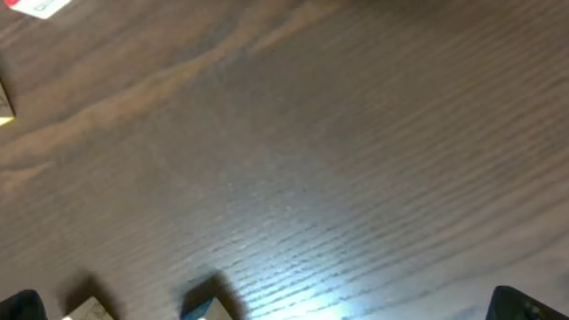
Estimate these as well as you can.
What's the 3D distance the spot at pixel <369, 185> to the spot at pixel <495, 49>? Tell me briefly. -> Around 9.5 cm, point to point.
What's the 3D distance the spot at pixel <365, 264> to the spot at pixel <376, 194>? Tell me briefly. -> Around 4.0 cm, point to point.
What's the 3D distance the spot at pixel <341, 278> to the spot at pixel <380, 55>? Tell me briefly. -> Around 12.6 cm, point to point.
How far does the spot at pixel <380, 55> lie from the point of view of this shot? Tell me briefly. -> 24.1 cm, roughly.
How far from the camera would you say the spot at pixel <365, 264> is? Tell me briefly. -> I'd estimate 25.3 cm.
